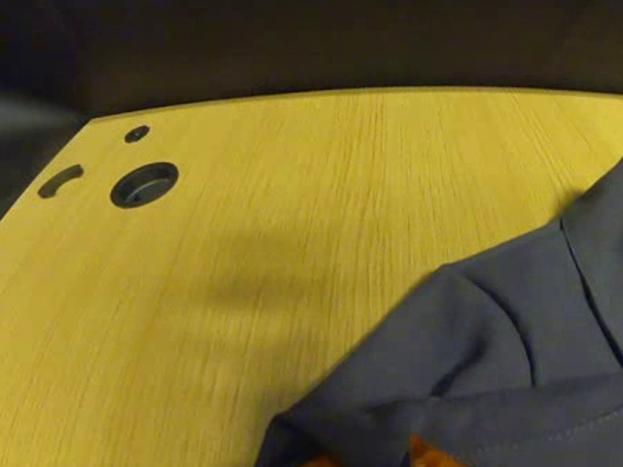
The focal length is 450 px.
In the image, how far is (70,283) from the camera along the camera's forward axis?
242 mm

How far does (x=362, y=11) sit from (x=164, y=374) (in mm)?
282

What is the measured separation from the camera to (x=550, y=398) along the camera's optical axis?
0.458 feet

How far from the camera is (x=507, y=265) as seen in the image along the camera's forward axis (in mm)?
187

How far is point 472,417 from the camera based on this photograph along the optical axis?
0.140 meters

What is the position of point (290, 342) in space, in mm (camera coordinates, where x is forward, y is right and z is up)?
(190, -10, -54)

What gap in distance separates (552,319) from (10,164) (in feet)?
1.471

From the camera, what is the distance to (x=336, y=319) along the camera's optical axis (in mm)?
196

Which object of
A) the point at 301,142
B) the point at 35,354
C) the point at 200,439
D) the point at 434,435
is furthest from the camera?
the point at 301,142

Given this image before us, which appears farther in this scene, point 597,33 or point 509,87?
point 509,87

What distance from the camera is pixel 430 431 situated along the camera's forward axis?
137mm

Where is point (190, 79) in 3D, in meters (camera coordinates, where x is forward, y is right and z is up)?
(0.350, -0.107, 0.148)

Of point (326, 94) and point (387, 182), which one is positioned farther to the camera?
point (326, 94)

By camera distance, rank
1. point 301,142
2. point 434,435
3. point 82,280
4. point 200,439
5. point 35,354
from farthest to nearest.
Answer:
point 301,142, point 82,280, point 35,354, point 200,439, point 434,435

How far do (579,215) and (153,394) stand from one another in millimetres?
232

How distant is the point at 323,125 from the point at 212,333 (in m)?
0.191

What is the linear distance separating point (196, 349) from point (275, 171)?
0.143 m

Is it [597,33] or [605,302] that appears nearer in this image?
[605,302]

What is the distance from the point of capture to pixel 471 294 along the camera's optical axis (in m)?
0.180

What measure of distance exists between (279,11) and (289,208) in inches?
6.50

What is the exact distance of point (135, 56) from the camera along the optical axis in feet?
1.064

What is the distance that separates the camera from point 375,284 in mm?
207

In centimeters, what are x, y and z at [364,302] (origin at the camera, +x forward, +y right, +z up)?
(20.1, 2.4, -3.6)
